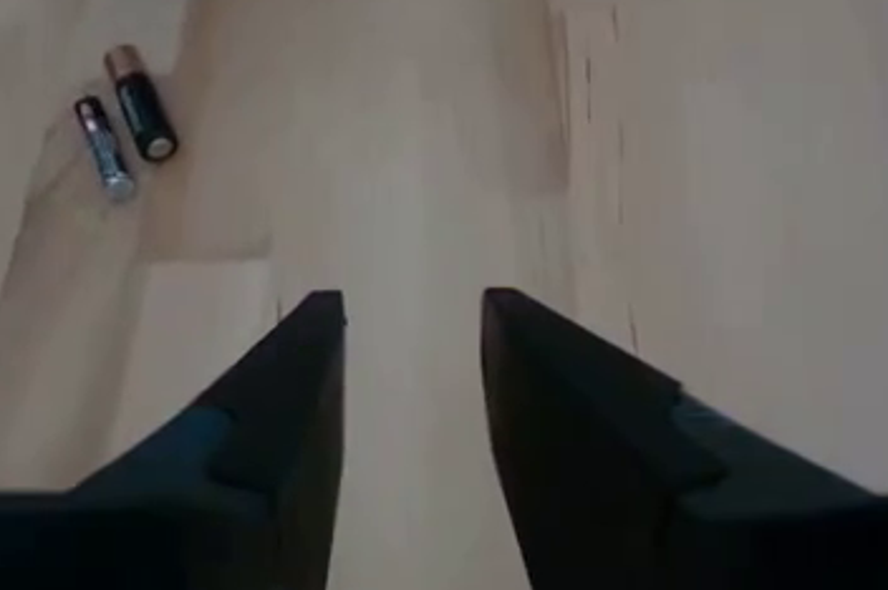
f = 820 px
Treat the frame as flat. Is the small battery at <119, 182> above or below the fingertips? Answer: above
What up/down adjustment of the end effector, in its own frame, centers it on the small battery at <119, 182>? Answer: 1.7 inches down
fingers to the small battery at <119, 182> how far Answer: 7.4 inches
